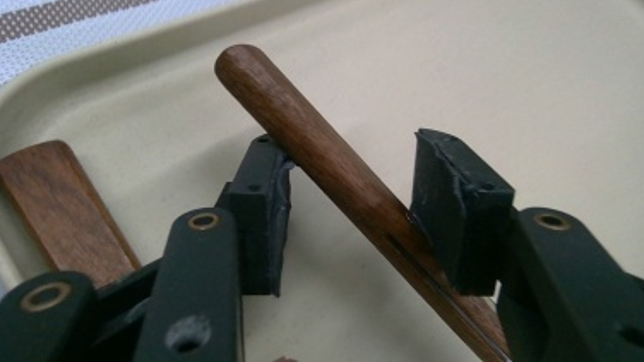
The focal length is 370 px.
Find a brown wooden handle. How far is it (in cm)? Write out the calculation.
Location: (312, 139)
Endpoints: (351, 219), (386, 187)
Size in pixels = √((386 − 351)² + (219 − 187)²) = 47 px
Actual size ≈ 1.2 cm
Distance = focal length × actual size ÷ size in pixels = 370 × 1.2 ÷ 47 = 9.4 cm
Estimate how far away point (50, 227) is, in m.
0.083
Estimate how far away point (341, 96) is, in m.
0.141
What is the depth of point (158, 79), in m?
0.120
